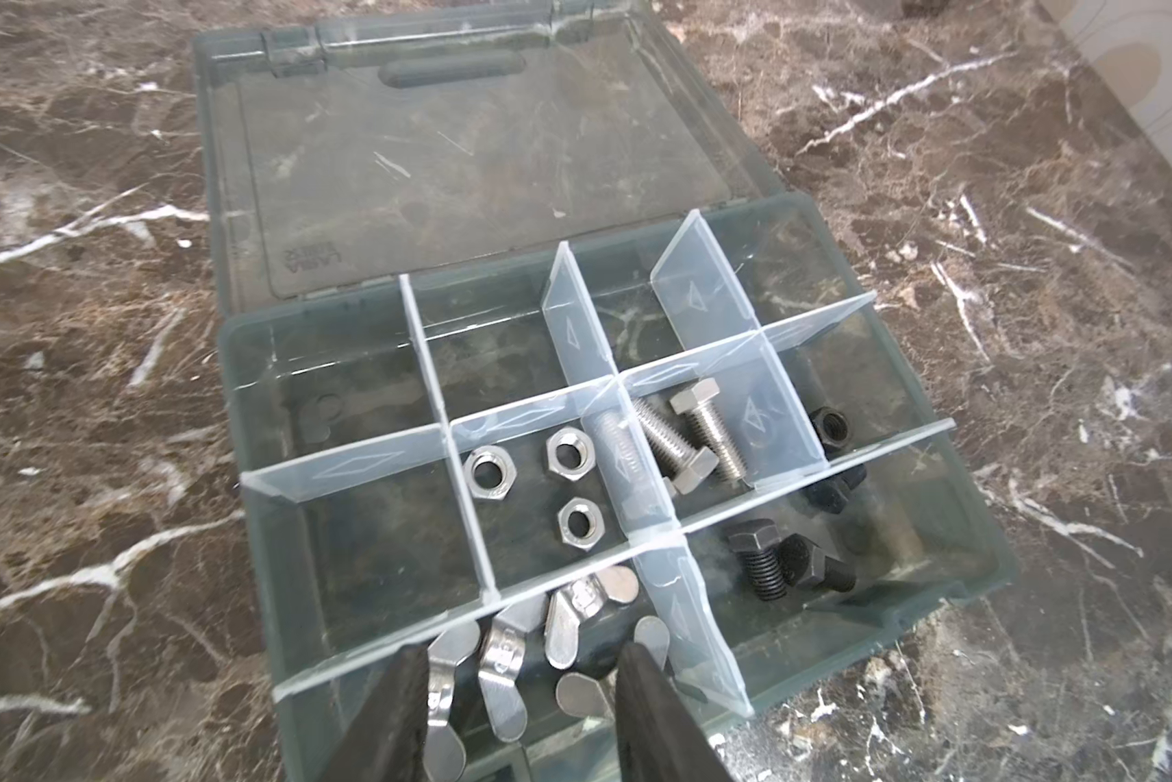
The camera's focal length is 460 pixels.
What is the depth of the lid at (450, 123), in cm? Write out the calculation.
True size: about 31.8 cm
Endpoints: (207, 177), (694, 69)
Size in pixels = sqrt((694 - 207)^2 + (177 - 69)^2) = 499 px
Depth = focal length * true size / size in pixels = 460 * 31.8 / 499 = 29.3 cm
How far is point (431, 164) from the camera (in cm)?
28.3
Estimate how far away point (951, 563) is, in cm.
22.3
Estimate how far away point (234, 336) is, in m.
0.188
